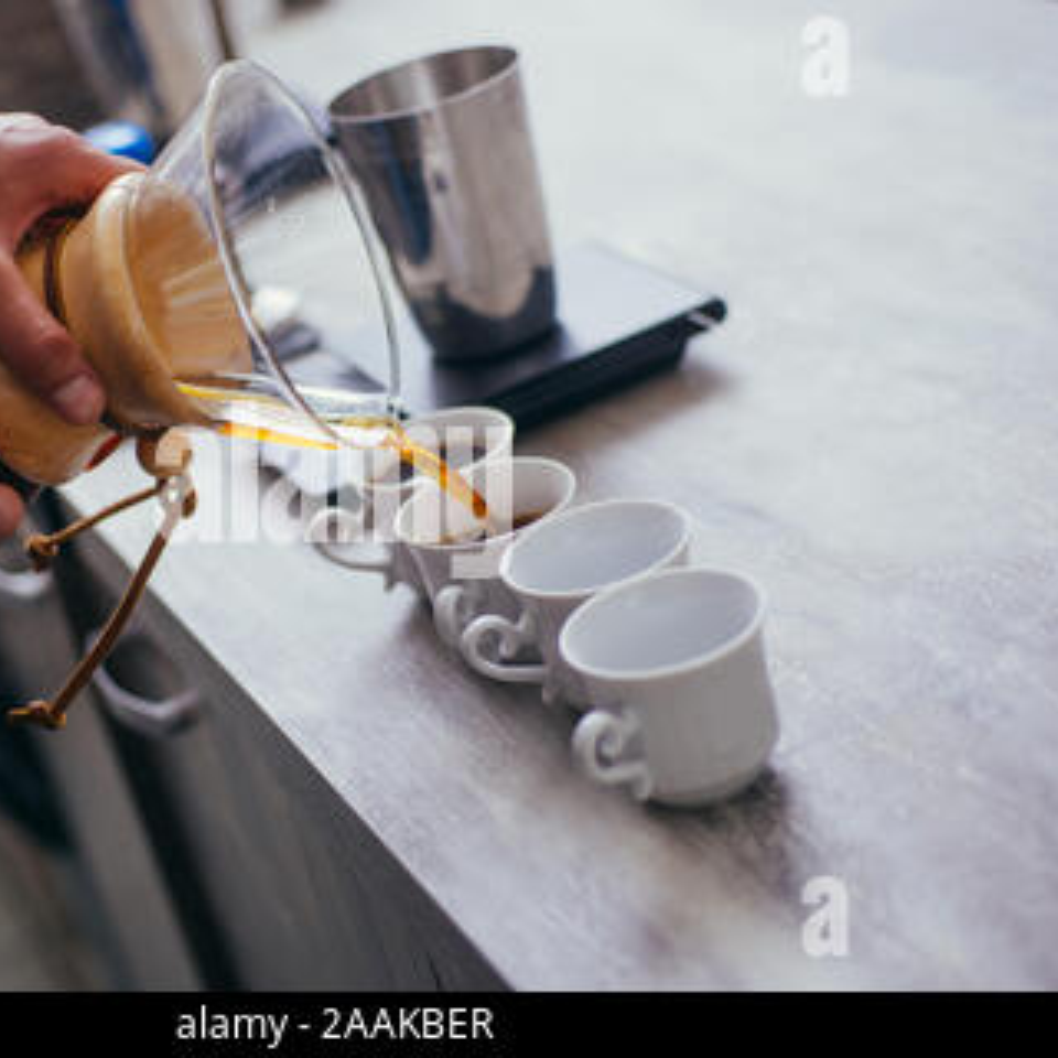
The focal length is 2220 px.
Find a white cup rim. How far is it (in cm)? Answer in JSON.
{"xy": [676, 666], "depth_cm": 65.4}
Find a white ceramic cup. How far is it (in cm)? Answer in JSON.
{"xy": [672, 686], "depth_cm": 65.4}
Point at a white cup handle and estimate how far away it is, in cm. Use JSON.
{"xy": [507, 649], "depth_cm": 73.9}
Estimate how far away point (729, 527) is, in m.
0.806
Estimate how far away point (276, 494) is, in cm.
93.5
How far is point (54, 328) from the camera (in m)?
0.700
